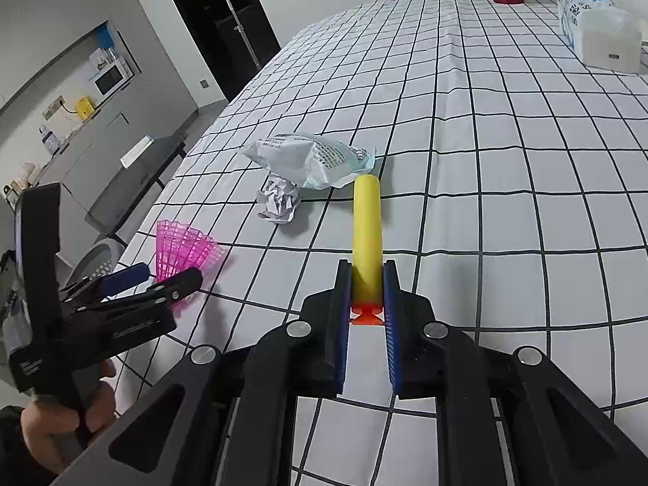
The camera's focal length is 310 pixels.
> From this photo, how wide is the yellow foam dart? Use mm.
About 12 mm.
> Out of the checked cloth and the yellow foam dart, which one is the farther away?
The checked cloth.
> How long would a straight line from the yellow foam dart near (366, 230) to the checked cloth near (512, 171) be? Use mm.
About 135 mm.
